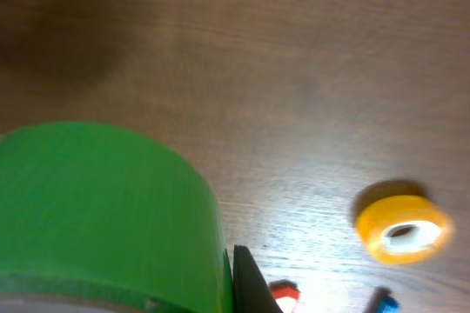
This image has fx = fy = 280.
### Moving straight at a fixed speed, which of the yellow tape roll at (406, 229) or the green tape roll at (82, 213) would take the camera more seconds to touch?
The yellow tape roll

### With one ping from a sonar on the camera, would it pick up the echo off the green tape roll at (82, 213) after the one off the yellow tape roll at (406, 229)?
No

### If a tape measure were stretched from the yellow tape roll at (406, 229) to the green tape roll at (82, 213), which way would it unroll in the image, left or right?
Left

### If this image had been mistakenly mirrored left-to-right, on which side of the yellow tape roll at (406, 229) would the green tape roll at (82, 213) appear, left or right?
Right

